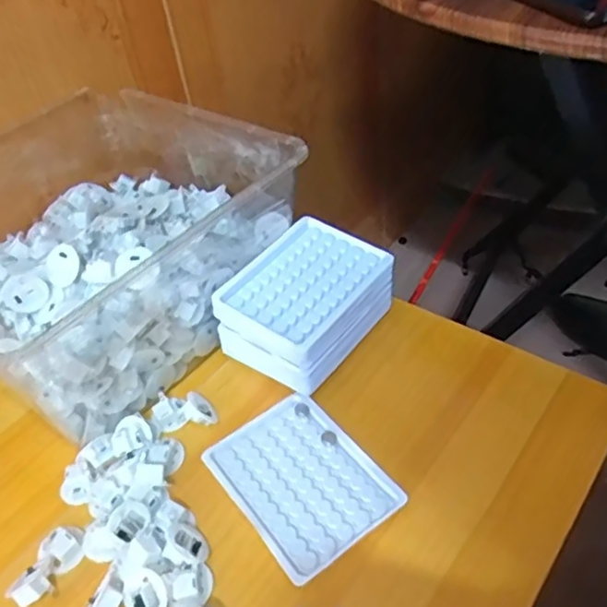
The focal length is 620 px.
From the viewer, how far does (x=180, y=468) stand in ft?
1.57

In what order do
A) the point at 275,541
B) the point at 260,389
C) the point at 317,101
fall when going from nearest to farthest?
the point at 275,541, the point at 260,389, the point at 317,101

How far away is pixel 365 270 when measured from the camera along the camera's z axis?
0.53 meters

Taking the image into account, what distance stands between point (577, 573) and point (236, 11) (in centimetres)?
95.0

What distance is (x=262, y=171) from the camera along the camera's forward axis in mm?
573

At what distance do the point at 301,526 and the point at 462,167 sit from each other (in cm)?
114.8

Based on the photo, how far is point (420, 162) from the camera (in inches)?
56.97

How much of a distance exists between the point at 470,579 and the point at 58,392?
313 millimetres

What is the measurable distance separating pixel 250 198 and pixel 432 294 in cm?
79.3

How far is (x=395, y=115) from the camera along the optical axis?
137.5 cm

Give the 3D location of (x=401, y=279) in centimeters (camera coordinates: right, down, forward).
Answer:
(21.6, -5.2, 137.0)

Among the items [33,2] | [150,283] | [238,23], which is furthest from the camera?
[238,23]

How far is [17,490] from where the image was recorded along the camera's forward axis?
50.9 cm

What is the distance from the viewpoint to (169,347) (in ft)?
1.68

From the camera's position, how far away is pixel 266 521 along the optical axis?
17.18 inches

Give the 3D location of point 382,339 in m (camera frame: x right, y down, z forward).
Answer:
(0.071, 0.033, 0.565)

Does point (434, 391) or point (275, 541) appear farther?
point (434, 391)

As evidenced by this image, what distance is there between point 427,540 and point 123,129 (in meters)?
0.51

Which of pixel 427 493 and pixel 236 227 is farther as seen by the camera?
pixel 236 227

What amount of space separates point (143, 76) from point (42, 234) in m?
0.26

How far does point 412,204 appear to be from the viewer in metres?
1.50

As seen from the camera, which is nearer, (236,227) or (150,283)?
(150,283)

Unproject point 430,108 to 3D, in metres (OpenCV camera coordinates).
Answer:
(0.271, -0.417, 1.335)
